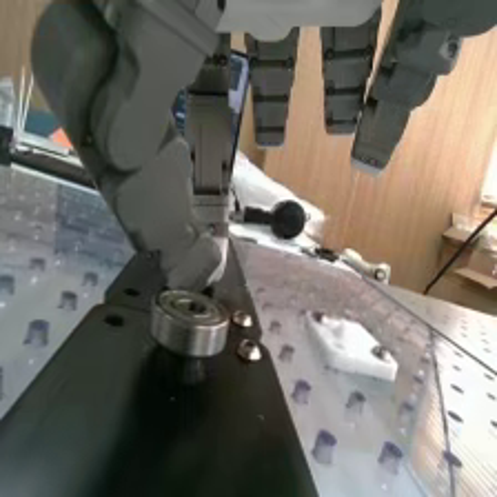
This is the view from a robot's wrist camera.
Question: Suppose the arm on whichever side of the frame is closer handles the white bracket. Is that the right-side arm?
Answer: yes

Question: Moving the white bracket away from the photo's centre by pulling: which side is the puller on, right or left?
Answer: right

